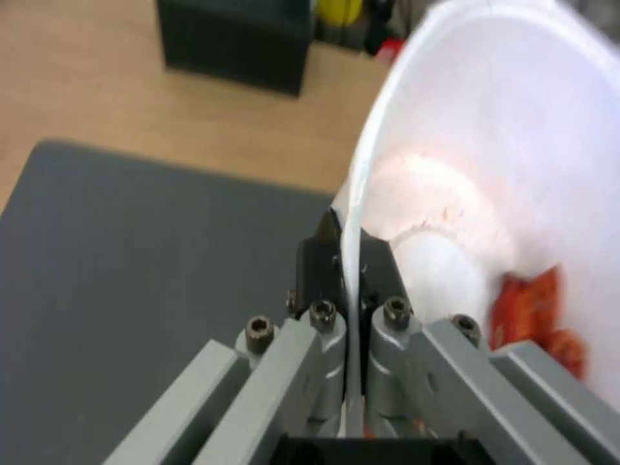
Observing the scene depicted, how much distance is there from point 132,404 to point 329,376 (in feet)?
0.905

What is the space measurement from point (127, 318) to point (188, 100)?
0.247m

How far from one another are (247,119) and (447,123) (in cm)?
32.4

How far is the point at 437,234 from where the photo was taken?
0.216 meters

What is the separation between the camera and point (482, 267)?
0.221m

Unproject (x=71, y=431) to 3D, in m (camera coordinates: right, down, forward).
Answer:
(-0.210, 0.130, 0.274)

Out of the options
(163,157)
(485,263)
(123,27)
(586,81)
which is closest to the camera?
(586,81)

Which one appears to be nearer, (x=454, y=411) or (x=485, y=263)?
(x=454, y=411)

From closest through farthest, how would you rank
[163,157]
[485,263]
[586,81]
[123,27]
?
[586,81] → [485,263] → [163,157] → [123,27]

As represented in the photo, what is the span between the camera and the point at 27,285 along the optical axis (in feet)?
1.016

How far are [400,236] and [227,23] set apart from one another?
0.336 metres

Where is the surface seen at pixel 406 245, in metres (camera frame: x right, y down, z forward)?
(0.065, 0.005, 0.208)

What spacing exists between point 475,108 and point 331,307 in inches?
6.16

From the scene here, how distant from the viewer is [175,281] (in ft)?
1.131

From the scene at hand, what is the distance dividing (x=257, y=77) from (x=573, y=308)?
1.379 feet

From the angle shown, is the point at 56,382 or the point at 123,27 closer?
the point at 56,382

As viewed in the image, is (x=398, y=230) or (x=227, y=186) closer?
(x=398, y=230)

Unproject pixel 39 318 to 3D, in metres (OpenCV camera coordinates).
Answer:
(-0.261, 0.061, 0.301)

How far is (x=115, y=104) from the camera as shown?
419 mm

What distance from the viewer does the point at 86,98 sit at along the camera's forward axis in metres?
0.412

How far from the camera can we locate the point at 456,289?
0.212m

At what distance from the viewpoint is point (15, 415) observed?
10.58 inches

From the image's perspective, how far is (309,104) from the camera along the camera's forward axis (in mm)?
499
